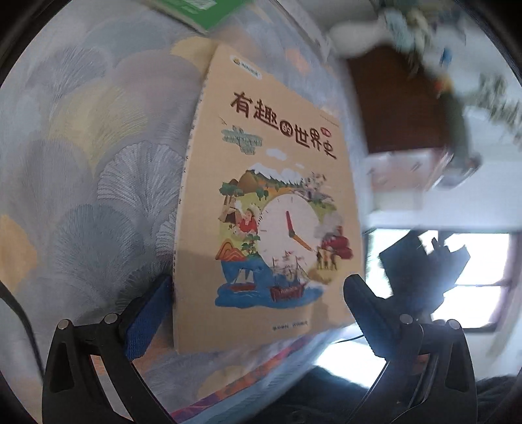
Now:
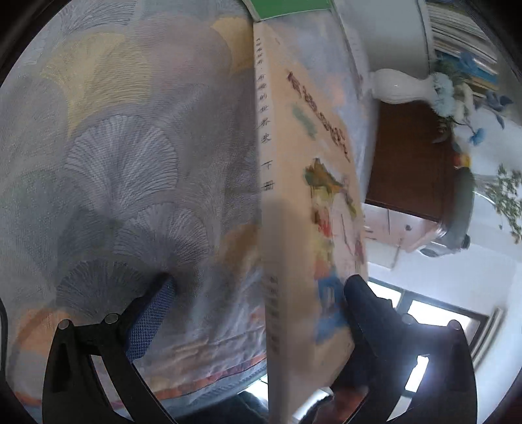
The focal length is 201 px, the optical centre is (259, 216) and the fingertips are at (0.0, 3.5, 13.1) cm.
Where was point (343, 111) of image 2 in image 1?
[311, 81]
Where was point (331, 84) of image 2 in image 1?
[292, 57]
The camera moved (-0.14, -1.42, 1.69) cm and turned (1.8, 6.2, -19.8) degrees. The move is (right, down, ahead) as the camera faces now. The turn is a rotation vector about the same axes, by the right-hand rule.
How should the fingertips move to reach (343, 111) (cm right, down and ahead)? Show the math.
Same point in image 1: (311, 81)
Lens distortion: too large to triangulate
Depth ~ 21.5 cm
Right of the camera ~ 10.6 cm
Down from the camera ~ -13.4 cm
From the fingertips = (right, down, depth) - fingertips = (10.6, -13.4, 21.5) - (0.0, 3.5, 13.1) = (10.6, -16.9, 8.4) cm
If I closed now, would that point be between the fingertips? no
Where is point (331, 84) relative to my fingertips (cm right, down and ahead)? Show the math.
Same point in image 1: (292, 57)
Lens distortion: too large to triangulate
Depth ~ 17.9 cm
Right of the camera ~ 8.1 cm
Down from the camera ~ -14.8 cm
From the fingertips = (right, down, depth) - fingertips = (8.1, -14.8, 17.9) - (0.0, 3.5, 13.1) = (8.1, -18.3, 4.8) cm
If I closed now, would that point be between the fingertips? no
